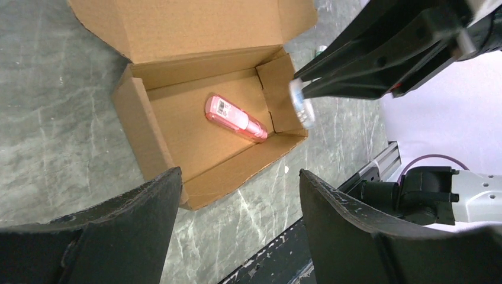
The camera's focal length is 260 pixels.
Input: Does the pink translucent tube sit left of your fingertips?
Output: Yep.
Input: Would the gripper's fingertips need to travel 200 mm or less in a straight line to reach the box located at (201,45)?
Output: Yep.
Input: Which way does the box located at (201,45) have to go in the picture to reach the pink translucent tube? Up or down?
Output: Down.
